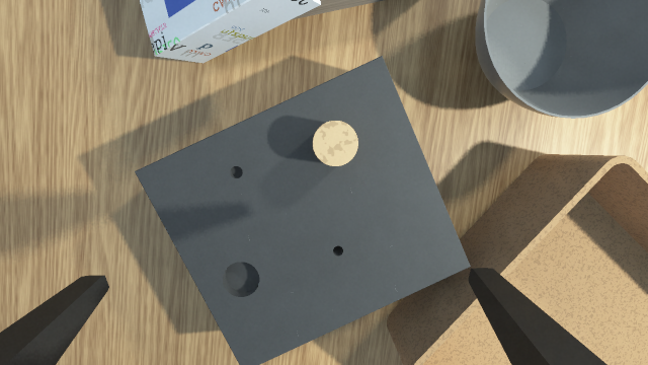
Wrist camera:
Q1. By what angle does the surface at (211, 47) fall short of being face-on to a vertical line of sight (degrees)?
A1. 90°

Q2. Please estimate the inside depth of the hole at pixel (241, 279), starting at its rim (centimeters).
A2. 0.6 centimeters

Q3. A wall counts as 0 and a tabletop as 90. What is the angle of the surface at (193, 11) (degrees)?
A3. 57°

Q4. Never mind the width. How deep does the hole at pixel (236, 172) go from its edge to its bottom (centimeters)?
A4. 0.4 centimeters

